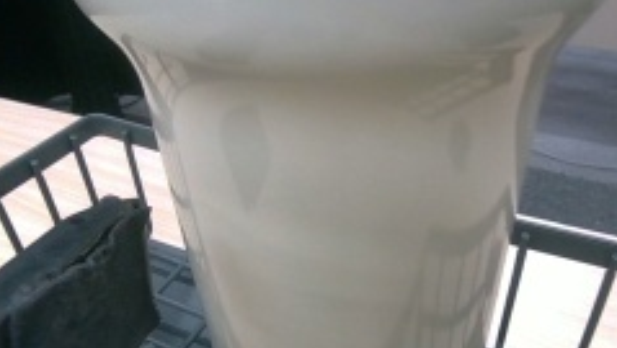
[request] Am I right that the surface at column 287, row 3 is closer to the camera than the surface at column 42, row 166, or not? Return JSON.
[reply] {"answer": true}
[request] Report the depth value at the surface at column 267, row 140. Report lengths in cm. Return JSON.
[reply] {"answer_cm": 8.6}
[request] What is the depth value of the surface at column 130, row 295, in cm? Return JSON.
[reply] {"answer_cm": 8.7}
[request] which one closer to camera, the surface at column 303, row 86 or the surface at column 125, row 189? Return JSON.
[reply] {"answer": "surface at column 303, row 86"}
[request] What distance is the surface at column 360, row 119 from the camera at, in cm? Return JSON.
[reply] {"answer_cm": 8.1}
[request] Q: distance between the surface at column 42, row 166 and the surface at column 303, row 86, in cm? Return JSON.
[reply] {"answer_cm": 18.4}
